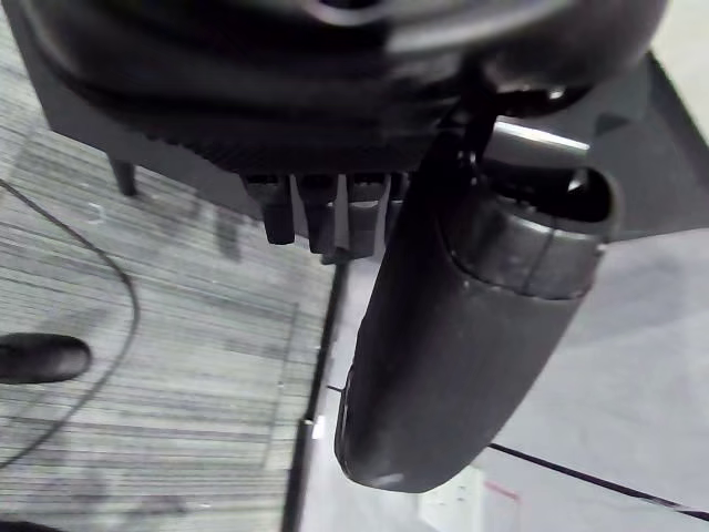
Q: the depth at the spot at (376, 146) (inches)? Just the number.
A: 2.4
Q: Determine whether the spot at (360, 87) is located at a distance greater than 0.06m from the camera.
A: Nope.
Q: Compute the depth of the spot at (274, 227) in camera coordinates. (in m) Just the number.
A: 0.156
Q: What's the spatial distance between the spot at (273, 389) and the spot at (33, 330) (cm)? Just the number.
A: 38.0
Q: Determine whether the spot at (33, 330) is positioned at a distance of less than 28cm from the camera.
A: Nope.
